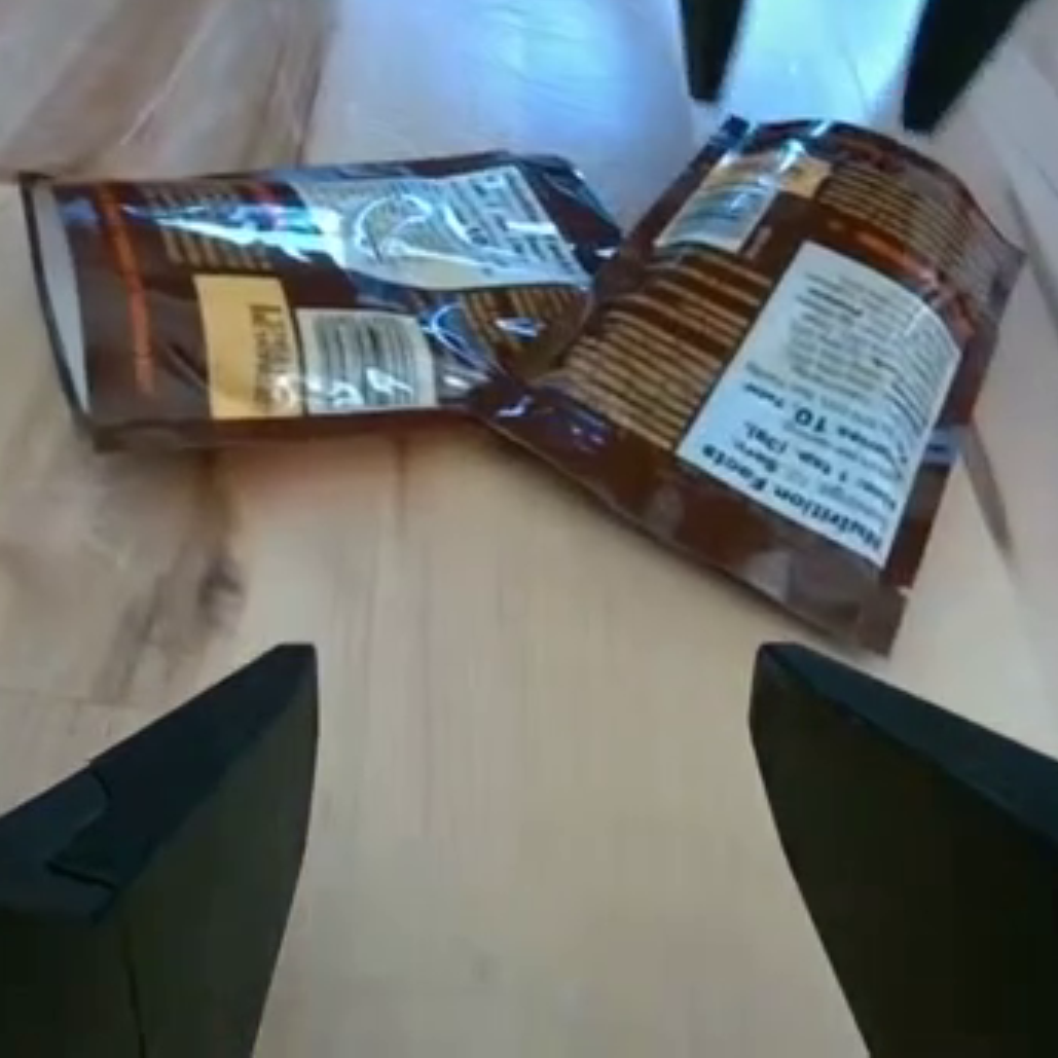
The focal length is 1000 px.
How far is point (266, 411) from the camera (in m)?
0.16
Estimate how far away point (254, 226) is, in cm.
17.9
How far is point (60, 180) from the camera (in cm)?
21.4
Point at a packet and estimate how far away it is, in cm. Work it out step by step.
Position in the image: (751, 399)
Edge pixels: (622, 253), (959, 440)
Apparent span = √((959 - 622)² + (440 - 253)²) = 385 px
Physical span ≈ 7.7 cm
Distance from the camera = focal length × physical span / apparent span = 1000 × 7.7 / 385 = 20.0 cm
